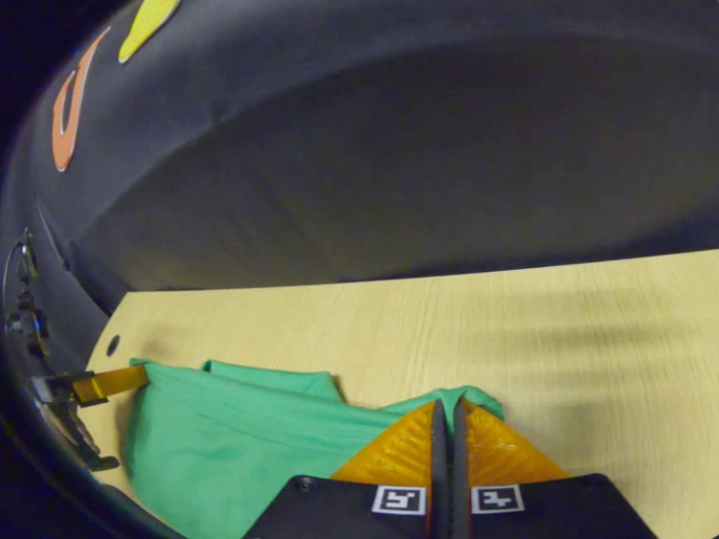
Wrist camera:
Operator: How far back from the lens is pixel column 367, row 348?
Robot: approximately 20.8 centimetres
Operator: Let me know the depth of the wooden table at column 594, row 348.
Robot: approximately 13.5 centimetres
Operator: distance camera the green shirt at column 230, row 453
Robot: approximately 16.5 centimetres
